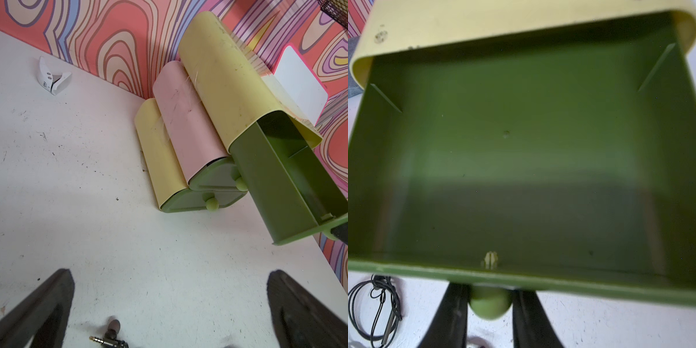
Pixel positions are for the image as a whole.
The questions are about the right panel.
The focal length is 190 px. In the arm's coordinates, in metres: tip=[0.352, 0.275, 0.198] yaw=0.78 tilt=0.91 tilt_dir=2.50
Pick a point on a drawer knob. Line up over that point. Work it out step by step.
Drawer knob: pixel (490, 301)
Spot straight below the gripper: (495, 284)
Offset right in the picture: about 0.000 m
Offset up in the picture: about -0.006 m
Picture right, in the arm's axes = (cos(yaw), sin(yaw)) = (cos(0.78), sin(0.78)) = (0.711, 0.703)
Picture up, in the arm's axes = (-sin(yaw), cos(yaw)) = (-0.703, 0.711)
Move = offset right * picture right + offset up * picture up = 0.000 * (0.711, 0.703) + (-0.006) * (-0.703, 0.711) = (0.004, -0.004) m
Target = tip + move = (0.352, 0.275) + (0.004, -0.004) = (0.356, 0.271) m
Distance to move = sqrt(0.004^2 + (-0.004)^2) = 0.006 m
Lined up before the move (within 0.02 m)? 0.006 < 0.02, so yes
